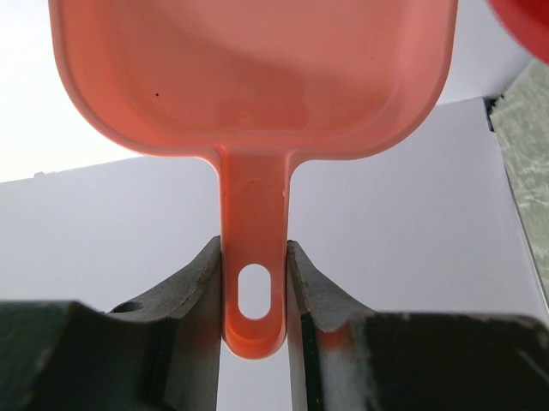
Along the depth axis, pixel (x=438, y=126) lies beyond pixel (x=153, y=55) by 46.4 centimetres.
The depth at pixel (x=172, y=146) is 12.6 centimetres.
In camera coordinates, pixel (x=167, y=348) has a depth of 5.6 centimetres.
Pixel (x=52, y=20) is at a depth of 11.3 centimetres.
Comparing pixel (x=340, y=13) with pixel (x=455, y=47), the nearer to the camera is pixel (x=340, y=13).
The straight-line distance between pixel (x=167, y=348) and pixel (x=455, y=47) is 55.8 centimetres.
